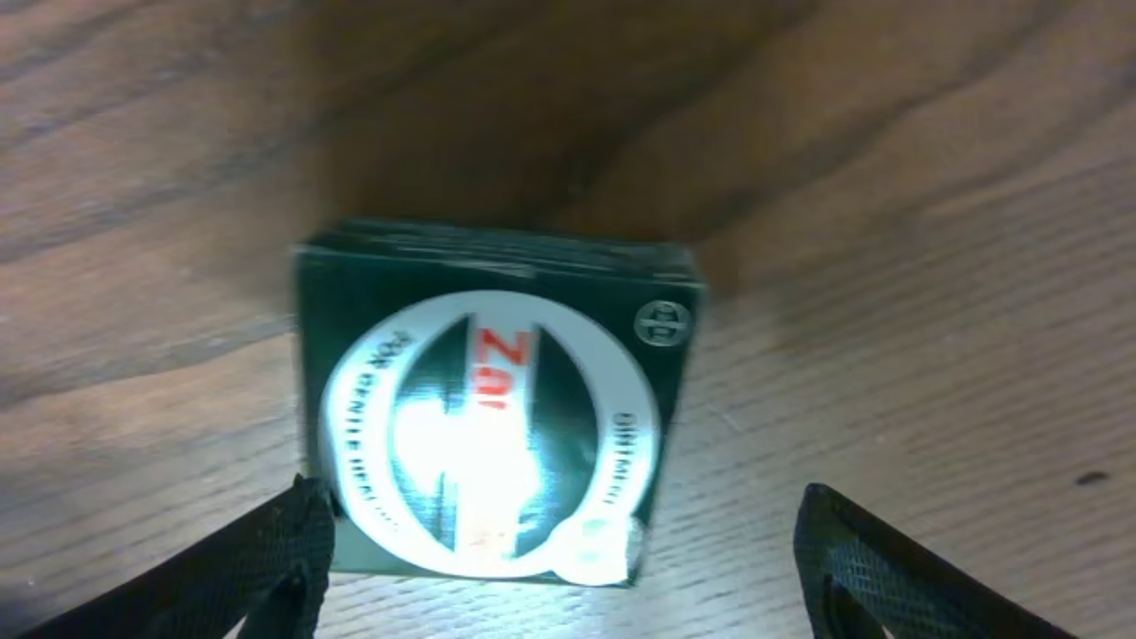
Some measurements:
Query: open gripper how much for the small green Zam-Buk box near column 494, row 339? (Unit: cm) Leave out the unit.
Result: 6.0
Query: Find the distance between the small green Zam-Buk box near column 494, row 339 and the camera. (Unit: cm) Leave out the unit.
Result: 9.1
